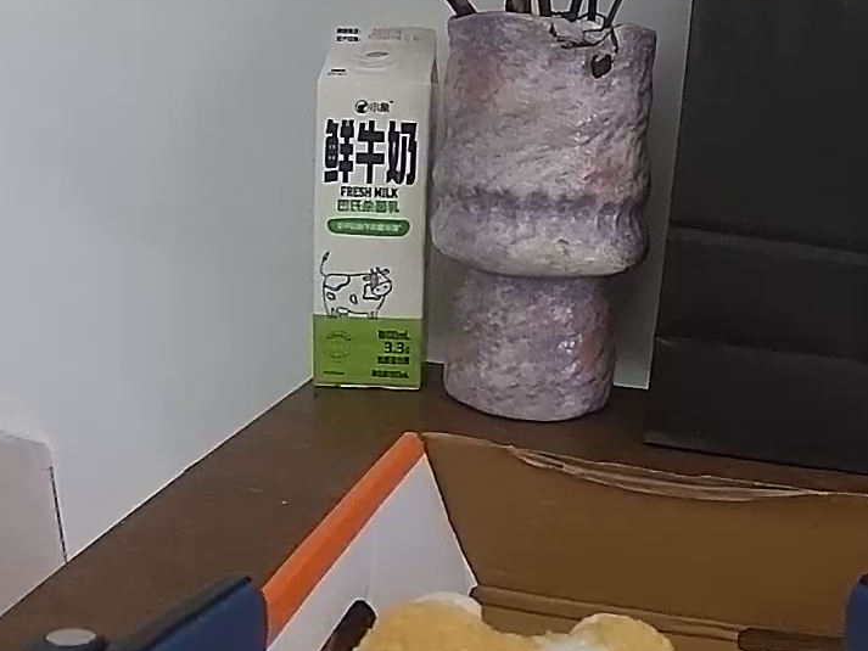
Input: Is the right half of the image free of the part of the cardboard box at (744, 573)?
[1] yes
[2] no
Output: 2
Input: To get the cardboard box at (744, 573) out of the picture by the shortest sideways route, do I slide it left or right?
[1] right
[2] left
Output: 1
